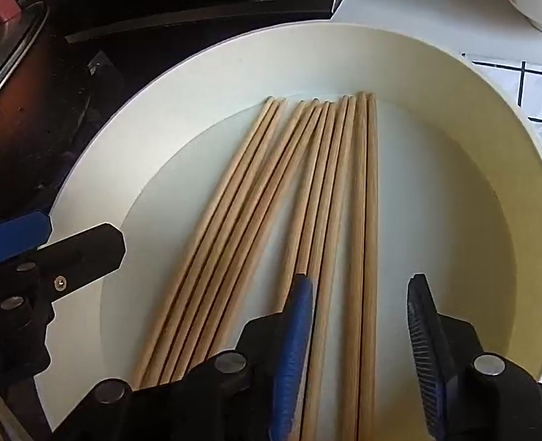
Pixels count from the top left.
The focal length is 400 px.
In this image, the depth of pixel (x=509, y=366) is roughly 6.7 centimeters.
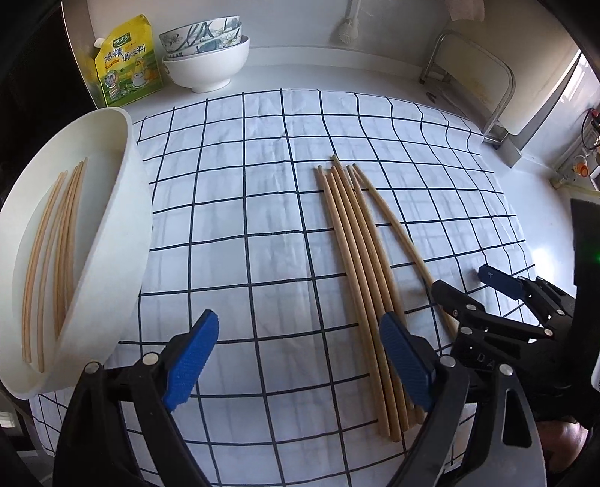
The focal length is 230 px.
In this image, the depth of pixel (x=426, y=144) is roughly 24.8 centimeters.
